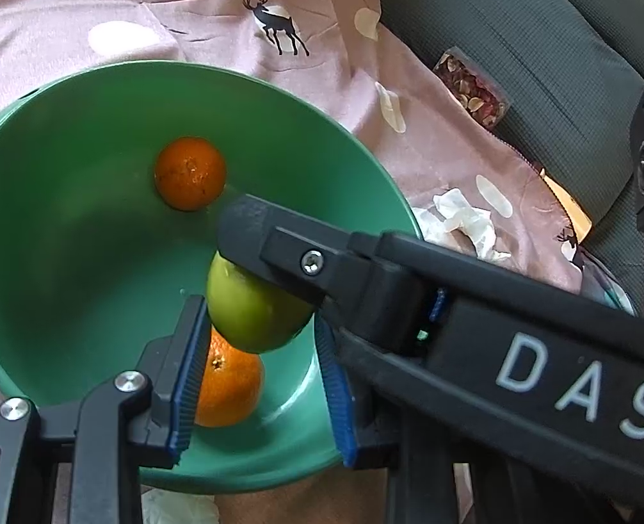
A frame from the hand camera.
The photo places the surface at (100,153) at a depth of 18.1cm.
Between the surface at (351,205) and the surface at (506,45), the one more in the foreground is the surface at (351,205).
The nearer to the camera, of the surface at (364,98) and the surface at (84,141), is the surface at (84,141).
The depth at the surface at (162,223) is 21.2cm.
